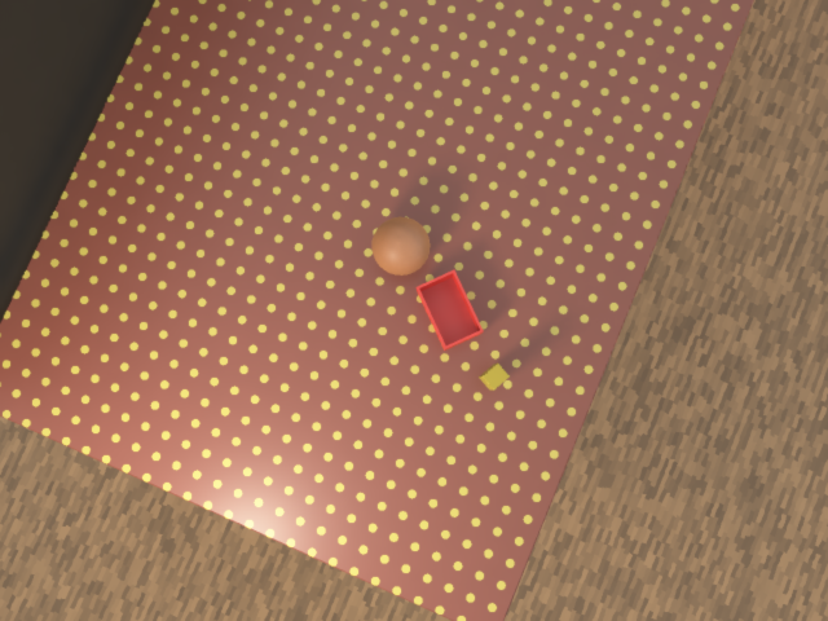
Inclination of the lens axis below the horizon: 84°
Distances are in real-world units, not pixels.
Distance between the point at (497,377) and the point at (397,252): 17.4 cm
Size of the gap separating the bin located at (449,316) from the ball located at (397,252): 1.8 cm
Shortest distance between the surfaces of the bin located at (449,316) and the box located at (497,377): 3.8 cm
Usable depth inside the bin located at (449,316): 3.5 cm
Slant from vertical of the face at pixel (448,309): 90°
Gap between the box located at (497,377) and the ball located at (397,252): 13.8 cm
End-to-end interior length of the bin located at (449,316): 7.2 cm
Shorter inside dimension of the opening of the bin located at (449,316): 4.2 cm
